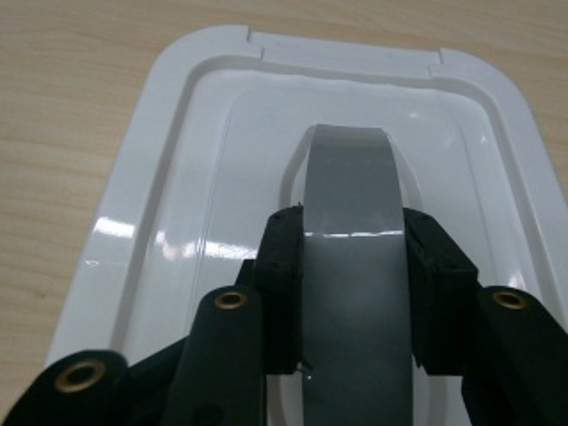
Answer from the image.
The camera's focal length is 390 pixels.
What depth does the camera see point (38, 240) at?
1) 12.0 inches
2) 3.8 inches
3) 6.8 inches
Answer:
3
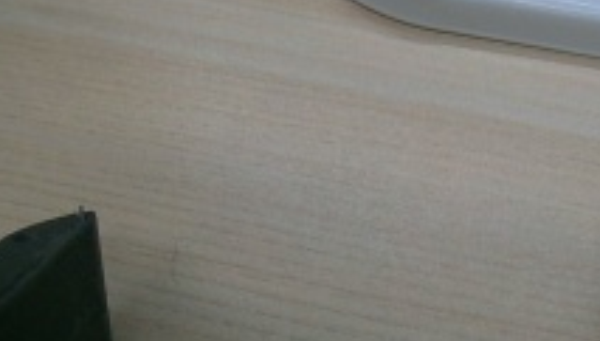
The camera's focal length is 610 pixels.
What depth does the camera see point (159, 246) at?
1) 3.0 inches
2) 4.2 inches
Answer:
2
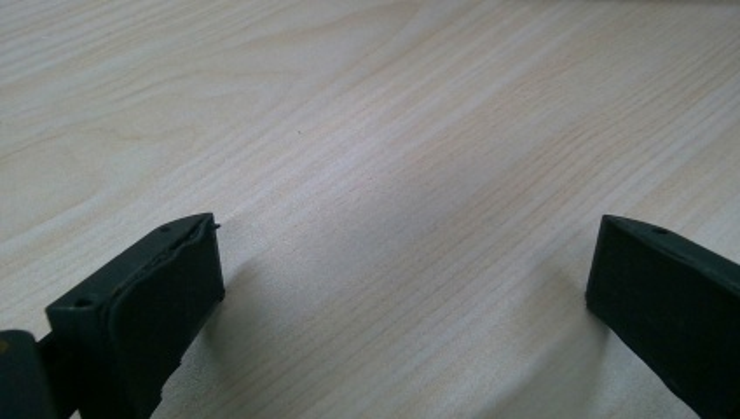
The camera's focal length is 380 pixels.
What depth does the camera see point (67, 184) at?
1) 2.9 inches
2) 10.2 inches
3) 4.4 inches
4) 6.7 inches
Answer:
3
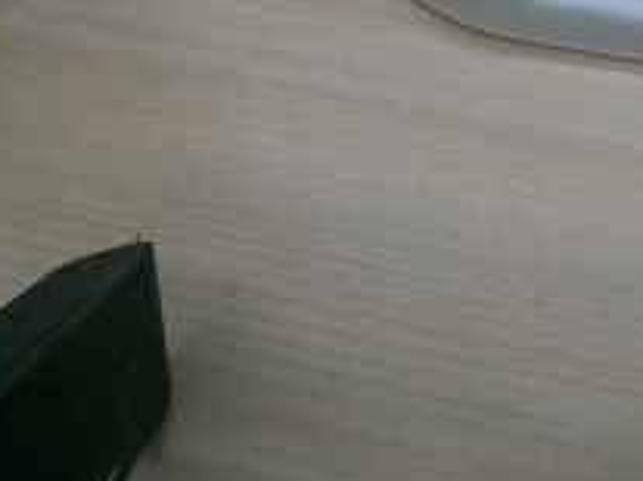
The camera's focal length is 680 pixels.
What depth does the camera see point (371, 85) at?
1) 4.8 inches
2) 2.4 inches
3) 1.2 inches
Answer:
1
